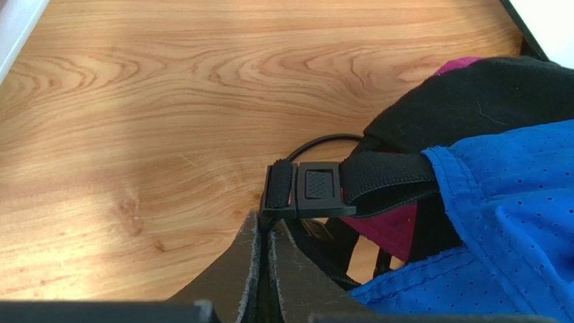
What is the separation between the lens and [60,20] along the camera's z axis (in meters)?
0.28

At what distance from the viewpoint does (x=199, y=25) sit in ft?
1.03

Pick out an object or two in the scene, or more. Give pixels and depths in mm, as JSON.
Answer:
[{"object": "black strap buckle", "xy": [315, 187], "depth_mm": 145}]

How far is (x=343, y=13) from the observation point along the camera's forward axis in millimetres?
359

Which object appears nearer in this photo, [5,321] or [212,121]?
[5,321]

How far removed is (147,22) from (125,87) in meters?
0.05

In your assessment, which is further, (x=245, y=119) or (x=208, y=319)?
(x=245, y=119)

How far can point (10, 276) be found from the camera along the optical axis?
10.54 inches

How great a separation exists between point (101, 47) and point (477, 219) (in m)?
0.26

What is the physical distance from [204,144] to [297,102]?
0.08m

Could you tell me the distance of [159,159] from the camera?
0.995ft

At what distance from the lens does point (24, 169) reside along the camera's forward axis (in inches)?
10.69

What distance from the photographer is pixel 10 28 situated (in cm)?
17.9

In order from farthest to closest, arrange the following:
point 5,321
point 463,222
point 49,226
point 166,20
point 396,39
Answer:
point 396,39
point 166,20
point 49,226
point 463,222
point 5,321

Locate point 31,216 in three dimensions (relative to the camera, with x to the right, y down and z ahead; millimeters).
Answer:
(-164, 35, 273)

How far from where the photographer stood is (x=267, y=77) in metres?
0.33

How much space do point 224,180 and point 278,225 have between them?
0.19 metres

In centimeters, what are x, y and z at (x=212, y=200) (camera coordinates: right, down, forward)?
(-5.4, 2.8, 31.7)
